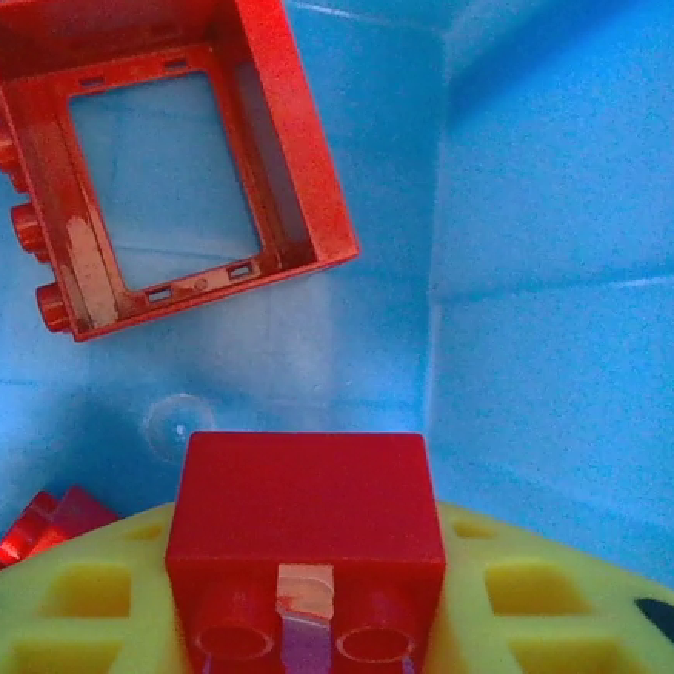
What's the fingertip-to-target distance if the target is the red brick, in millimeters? roughly 27 millimeters
